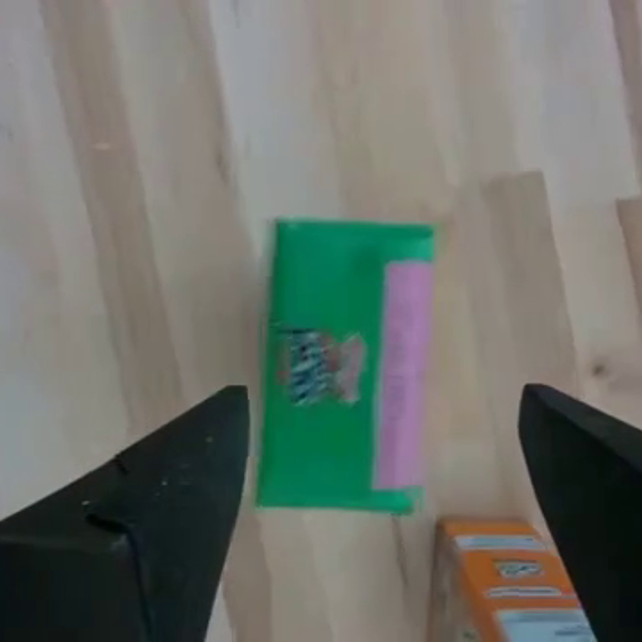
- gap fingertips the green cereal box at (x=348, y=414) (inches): 1.3
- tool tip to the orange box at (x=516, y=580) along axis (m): 0.067
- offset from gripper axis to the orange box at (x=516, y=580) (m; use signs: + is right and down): [0.052, 0.105]
